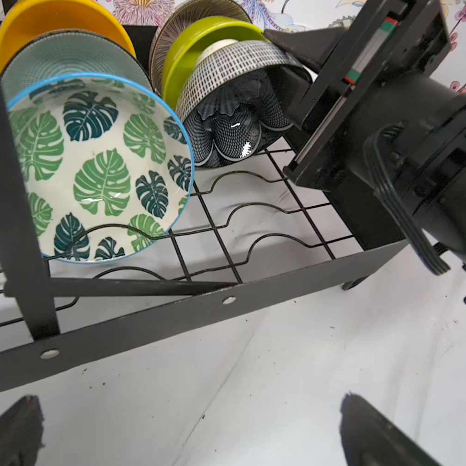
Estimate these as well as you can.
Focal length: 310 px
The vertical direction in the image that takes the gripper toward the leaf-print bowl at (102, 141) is up.
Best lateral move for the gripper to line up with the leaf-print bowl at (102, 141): left.
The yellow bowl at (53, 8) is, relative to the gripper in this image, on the left.
